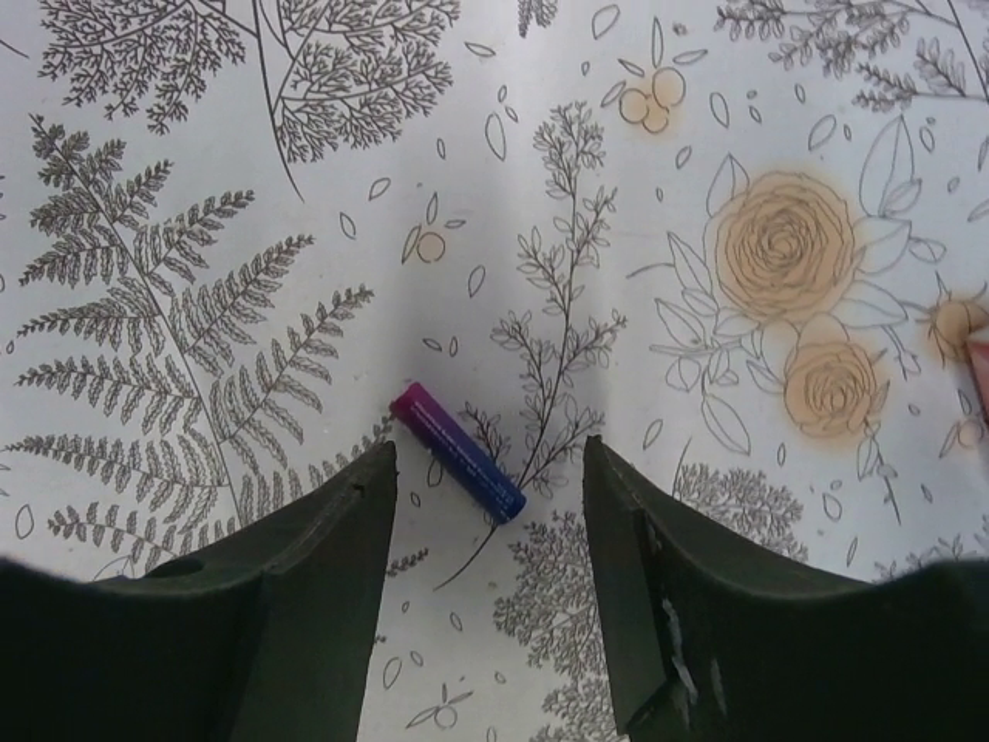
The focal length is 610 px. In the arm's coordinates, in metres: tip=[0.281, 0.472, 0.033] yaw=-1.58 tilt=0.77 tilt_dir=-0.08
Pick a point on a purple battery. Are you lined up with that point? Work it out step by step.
Purple battery: at (472, 467)
Spot straight below the gripper: (488, 450)
Gap right in the picture ≈ -0.004 m
Gap up in the picture ≈ -0.003 m
Picture right, in the arm's axes = (cos(yaw), sin(yaw)) = (cos(-1.58), sin(-1.58)) = (-0.009, -1.000)
Picture up, in the arm's axes = (-sin(yaw), cos(yaw)) = (1.000, -0.009)
Move = gap right × picture right + gap up × picture up = -0.004 × (-0.009, -1.000) + (-0.003) × (1.000, -0.009) = (-0.003, 0.004) m
New position = tip + move = (0.281, 0.472) + (-0.003, 0.004) = (0.278, 0.476) m
Length of the move = √((-0.003)² + 0.004²) = 0.005 m
Lined up (within 0.02 m)? 0.005 < 0.02, so yes
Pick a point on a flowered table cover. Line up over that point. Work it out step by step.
Flowered table cover: at (682, 231)
Spot straight below the gripper: (488, 450)
Gap right in the picture ≈ 0.050 m
Gap up in the picture ≈ 0.056 m
Picture right, in the arm's axes = (cos(yaw), sin(yaw)) = (cos(-1.58), sin(-1.58)) = (-0.009, -1.000)
Picture up, in the arm's axes = (-sin(yaw), cos(yaw)) = (1.000, -0.009)
Move = gap right × picture right + gap up × picture up = 0.050 × (-0.009, -1.000) + 0.056 × (1.000, -0.009) = (0.056, -0.051) m
New position = tip + move = (0.281, 0.472) + (0.056, -0.051) = (0.337, 0.421) m
Length of the move = √(0.056² + (-0.051)²) = 0.076 m
Lined up before the move (within 0.02 m)? 0.076 ≥ 0.02, so no
